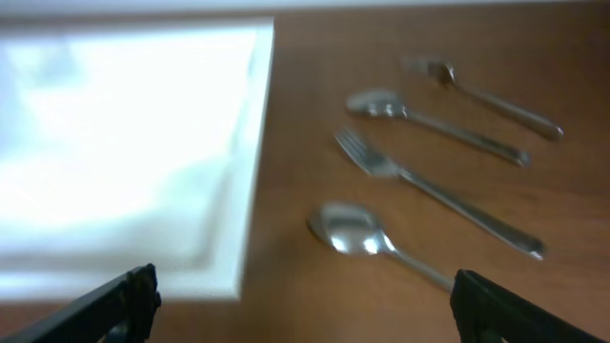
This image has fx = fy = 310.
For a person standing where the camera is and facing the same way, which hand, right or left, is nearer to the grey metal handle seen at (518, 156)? right
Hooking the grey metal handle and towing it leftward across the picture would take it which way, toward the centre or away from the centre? toward the centre
